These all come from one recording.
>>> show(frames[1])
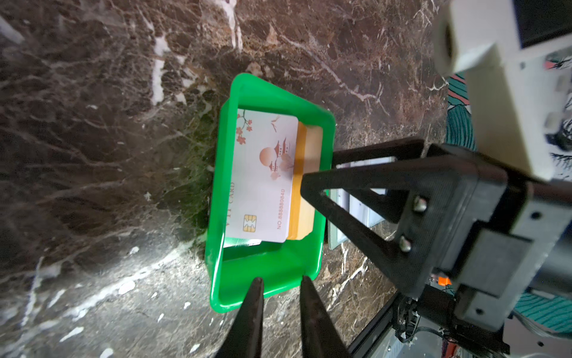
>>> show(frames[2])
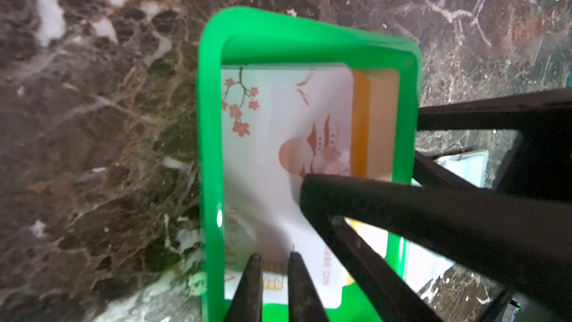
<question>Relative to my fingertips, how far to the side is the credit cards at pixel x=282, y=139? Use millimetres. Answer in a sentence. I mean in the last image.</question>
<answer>The side offset from the fingertips to the credit cards at pixel x=282, y=139 works out to 4 mm right.</answer>
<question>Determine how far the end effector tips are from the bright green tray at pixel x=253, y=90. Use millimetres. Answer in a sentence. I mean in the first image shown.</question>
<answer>The bright green tray at pixel x=253, y=90 sits 105 mm from the gripper's fingertips.</answer>
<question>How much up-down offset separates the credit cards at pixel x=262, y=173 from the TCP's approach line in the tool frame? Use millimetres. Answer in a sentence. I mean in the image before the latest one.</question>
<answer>In the wrist view, the vertical jog that puts the tool tip in line with the credit cards at pixel x=262, y=173 is 23 mm up.</answer>
